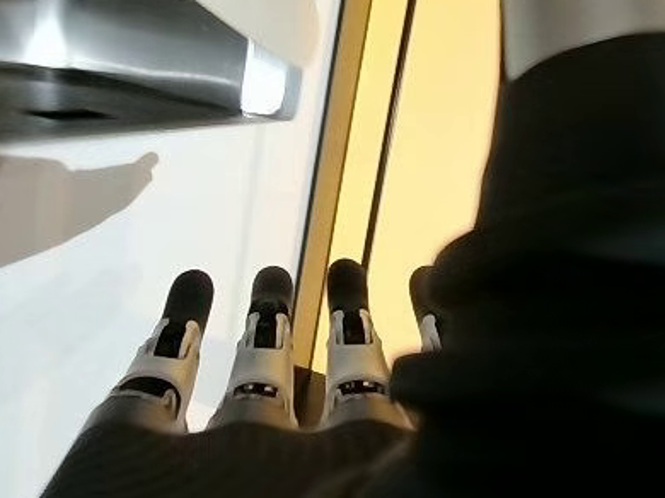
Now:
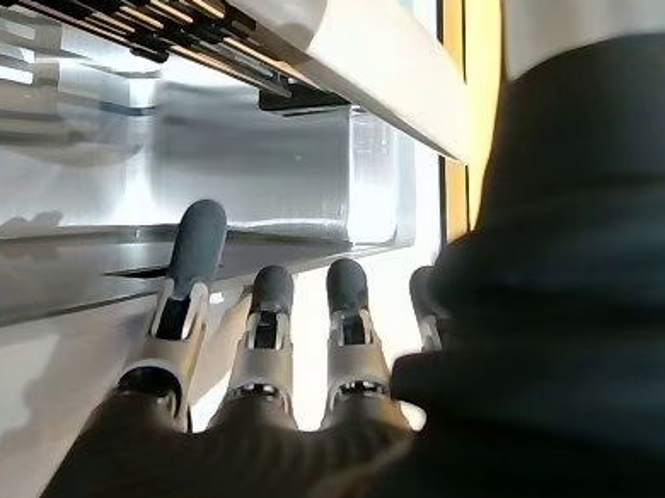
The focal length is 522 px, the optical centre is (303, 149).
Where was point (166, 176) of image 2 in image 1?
[78, 22]
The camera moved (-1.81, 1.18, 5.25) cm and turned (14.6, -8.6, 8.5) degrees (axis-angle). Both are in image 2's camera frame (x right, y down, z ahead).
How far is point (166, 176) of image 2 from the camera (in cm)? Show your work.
Same point in image 1: (78, 22)
Lens distortion: small
Without the rotation = (78, 22) rotated by (-14.6, 8.6, -8.5) degrees = (164, 187)
Disparity in y = 187 - 176 = 11 px
Pixels from centre = 187 - 149 = 38 px
Depth = (focal length * move down - pixels from centre * move ahead) / disparity = (522 * 1.18 - 38 * 5.25) / 11 = (615.96 - 199.5) / 11 = 416.46 / 11 = 37.9 cm
